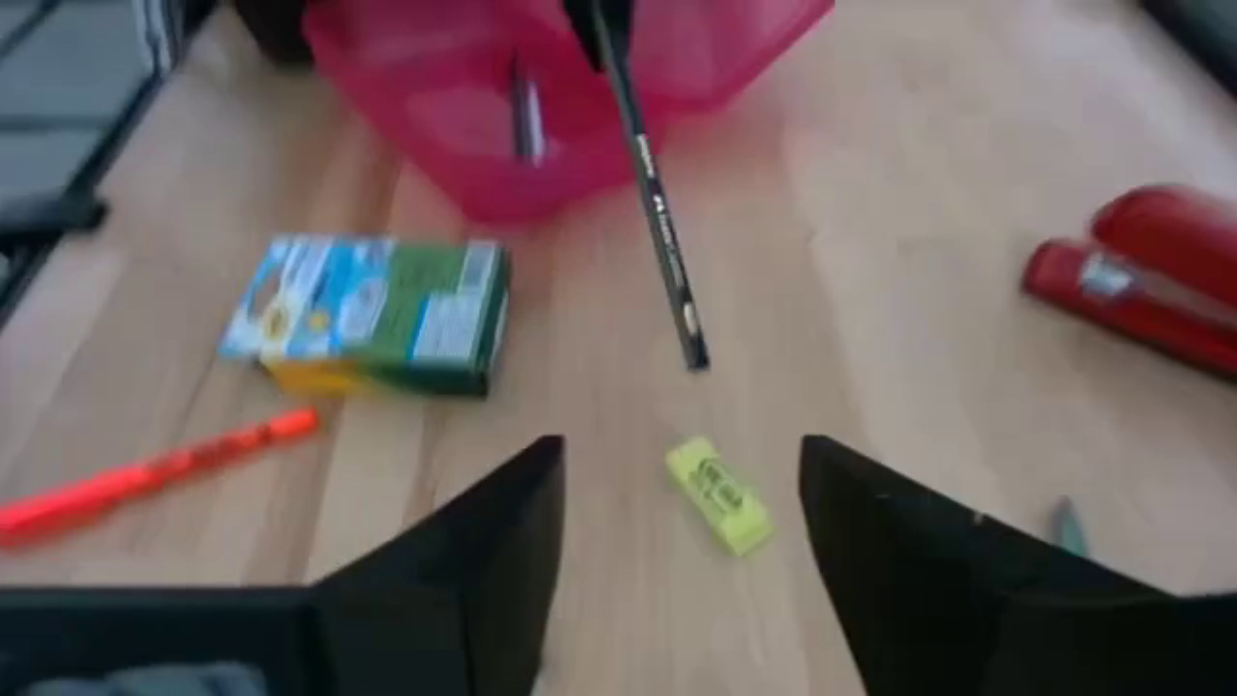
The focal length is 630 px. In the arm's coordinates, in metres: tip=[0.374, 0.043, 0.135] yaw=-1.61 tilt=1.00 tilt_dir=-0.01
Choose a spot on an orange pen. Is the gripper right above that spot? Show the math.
Orange pen: at (167, 466)
Where the gripper would land: (664, 640)
Gap right in the picture ≈ -0.206 m
Gap up in the picture ≈ 0.065 m
Picture right, in the arm's axes = (cos(yaw), sin(yaw)) = (cos(-1.61), sin(-1.61)) = (-0.039, -0.999)
Picture up, in the arm's axes = (-sin(yaw), cos(yaw)) = (0.999, -0.039)
Move = gap right * picture right + gap up * picture up = -0.206 * (-0.039, -0.999) + 0.065 * (0.999, -0.039) = (0.073, 0.203) m
Goal = tip + move = (0.374, 0.043) + (0.073, 0.203) = (0.447, 0.246) m
Distance to move = sqrt(0.073^2 + 0.203^2) = 0.216 m
Lined up (within 0.02 m)? 0.216 >= 0.02, so no
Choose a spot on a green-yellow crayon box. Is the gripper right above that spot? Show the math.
Green-yellow crayon box: at (372, 308)
Where the gripper would land: (664, 640)
Gap right in the picture ≈ -0.127 m
Gap up in the picture ≈ 0.131 m
Picture right, in the arm's axes = (cos(yaw), sin(yaw)) = (cos(-1.61), sin(-1.61)) = (-0.039, -0.999)
Picture up, in the arm's axes = (-sin(yaw), cos(yaw)) = (0.999, -0.039)
Move = gap right * picture right + gap up * picture up = -0.127 * (-0.039, -0.999) + 0.131 * (0.999, -0.039) = (0.136, 0.122) m
Goal = tip + move = (0.374, 0.043) + (0.136, 0.122) = (0.510, 0.165) m
Distance to move = sqrt(0.136^2 + 0.122^2) = 0.183 m
Lined up (within 0.02 m)? 0.183 >= 0.02, so no
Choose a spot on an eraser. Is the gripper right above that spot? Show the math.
Eraser: at (710, 492)
Where the gripper would land: (664, 640)
Gap right in the picture ≈ 0.020 m
Gap up in the picture ≈ 0.055 m
Picture right, in the arm's axes = (cos(yaw), sin(yaw)) = (cos(-1.61), sin(-1.61)) = (-0.039, -0.999)
Picture up, in the arm's axes = (-sin(yaw), cos(yaw)) = (0.999, -0.039)
Move = gap right * picture right + gap up * picture up = 0.020 * (-0.039, -0.999) + 0.055 * (0.999, -0.039) = (0.054, -0.022) m
Goal = tip + move = (0.374, 0.043) + (0.054, -0.022) = (0.428, 0.021) m
Distance to move = sqrt(0.054^2 + (-0.022)^2) = 0.058 m
Lined up (within 0.02 m)? 0.058 >= 0.02, so no
